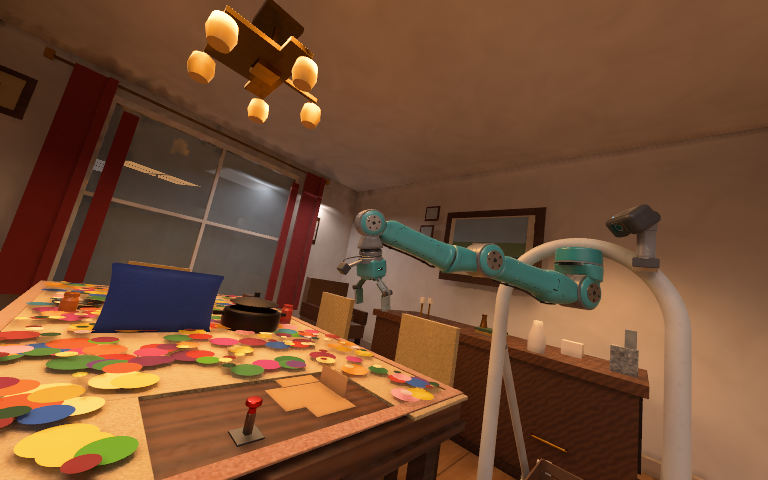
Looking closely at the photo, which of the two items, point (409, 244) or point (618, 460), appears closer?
point (409, 244)

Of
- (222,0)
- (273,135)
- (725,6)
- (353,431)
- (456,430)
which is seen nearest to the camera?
(353,431)

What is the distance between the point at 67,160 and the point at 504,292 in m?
4.20

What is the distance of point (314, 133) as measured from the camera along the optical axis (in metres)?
3.72

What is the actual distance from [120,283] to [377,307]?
12.966 feet

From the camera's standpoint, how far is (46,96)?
9.244 feet

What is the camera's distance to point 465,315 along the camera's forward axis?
11.973 ft

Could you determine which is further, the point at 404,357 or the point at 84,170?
the point at 84,170

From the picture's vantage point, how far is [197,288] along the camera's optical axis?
1233mm

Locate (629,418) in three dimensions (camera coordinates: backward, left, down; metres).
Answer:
(-1.577, -1.438, 1.046)

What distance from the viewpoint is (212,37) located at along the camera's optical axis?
50.52 inches

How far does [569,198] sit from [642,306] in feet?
4.24

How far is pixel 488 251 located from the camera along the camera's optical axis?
2.676ft

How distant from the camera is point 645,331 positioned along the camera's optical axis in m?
2.47

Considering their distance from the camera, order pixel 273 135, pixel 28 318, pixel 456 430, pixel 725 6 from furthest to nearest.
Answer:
pixel 273 135, pixel 725 6, pixel 28 318, pixel 456 430

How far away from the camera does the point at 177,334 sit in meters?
1.13

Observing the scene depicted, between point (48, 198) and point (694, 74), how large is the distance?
564.8 cm

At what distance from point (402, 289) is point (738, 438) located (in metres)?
3.46

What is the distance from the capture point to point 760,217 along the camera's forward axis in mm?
2183

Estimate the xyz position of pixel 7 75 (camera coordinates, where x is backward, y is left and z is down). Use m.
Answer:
(-2.571, 3.596, -1.571)

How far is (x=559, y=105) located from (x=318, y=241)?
417.3 cm

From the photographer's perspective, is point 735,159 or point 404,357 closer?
point 404,357

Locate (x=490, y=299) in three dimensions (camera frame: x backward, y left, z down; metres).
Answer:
(-3.475, -1.375, 0.768)
